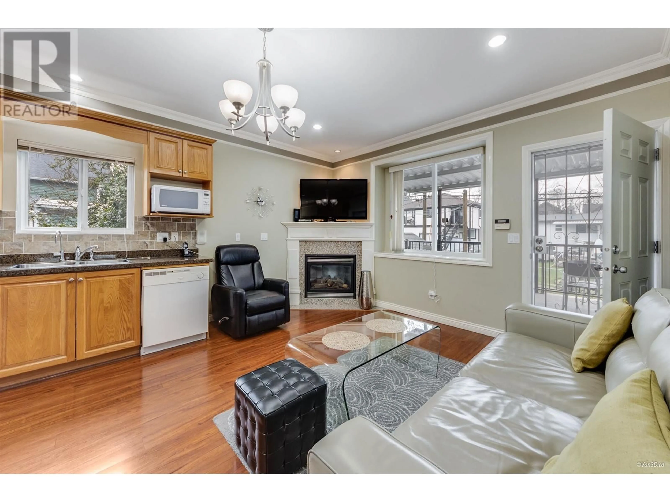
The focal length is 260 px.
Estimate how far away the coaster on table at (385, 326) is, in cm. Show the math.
Edges: (365, 324), (405, 327)
Actual span ≈ 34.8 cm
Span in the image = √((405 - 365)² + (327 - 324)²) = 40 px
Distance from the camera = focal length × actual span / span in the image = 260 × 34.8 / 40 = 226.2 cm
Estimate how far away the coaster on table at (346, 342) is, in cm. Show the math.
Edges: (321, 340), (370, 340)
Actual span ≈ 37.1 cm
Span in the image = 370 - 321 = 49 px
Distance from the camera = focal length × actual span / span in the image = 260 × 37.1 / 49 = 196.9 cm
